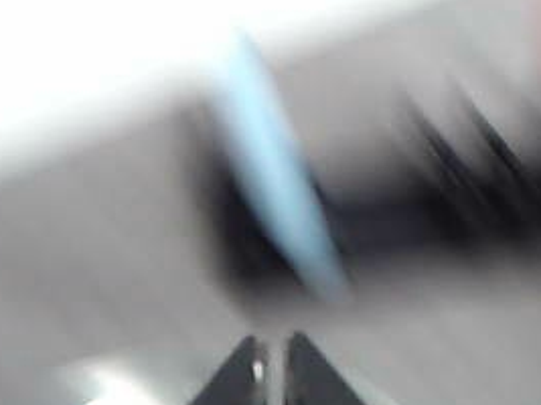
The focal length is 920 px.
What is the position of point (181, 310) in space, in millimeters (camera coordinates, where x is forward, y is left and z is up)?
(717, 69, -83)

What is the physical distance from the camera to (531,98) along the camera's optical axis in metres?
0.934

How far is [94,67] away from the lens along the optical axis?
860mm

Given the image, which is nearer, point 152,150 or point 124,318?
point 124,318

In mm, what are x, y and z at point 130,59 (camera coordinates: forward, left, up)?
(880, 135, 138)

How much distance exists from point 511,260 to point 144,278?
29.8 centimetres

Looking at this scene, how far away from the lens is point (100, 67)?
0.863 meters

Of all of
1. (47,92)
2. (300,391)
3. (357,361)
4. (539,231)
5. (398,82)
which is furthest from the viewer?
(398,82)

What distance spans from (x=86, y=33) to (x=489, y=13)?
19.33 inches

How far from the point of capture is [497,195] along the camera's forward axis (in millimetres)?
782

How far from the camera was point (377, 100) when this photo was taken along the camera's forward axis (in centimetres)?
93.1

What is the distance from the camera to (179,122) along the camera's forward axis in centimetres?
90.4

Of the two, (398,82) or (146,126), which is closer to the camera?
(146,126)

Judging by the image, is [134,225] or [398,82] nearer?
[134,225]

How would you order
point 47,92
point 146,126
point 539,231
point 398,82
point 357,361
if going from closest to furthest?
point 357,361
point 539,231
point 47,92
point 146,126
point 398,82

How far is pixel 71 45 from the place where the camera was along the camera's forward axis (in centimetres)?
83.3

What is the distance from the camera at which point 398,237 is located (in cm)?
76.5

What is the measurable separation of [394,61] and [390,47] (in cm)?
2.9

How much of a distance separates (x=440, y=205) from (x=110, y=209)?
0.942 ft

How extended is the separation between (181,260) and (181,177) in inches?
4.26

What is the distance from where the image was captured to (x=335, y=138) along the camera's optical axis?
880 mm

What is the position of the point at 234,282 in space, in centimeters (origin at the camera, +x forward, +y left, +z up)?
(74.0, 2.9, -6.4)

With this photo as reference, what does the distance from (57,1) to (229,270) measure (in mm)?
281
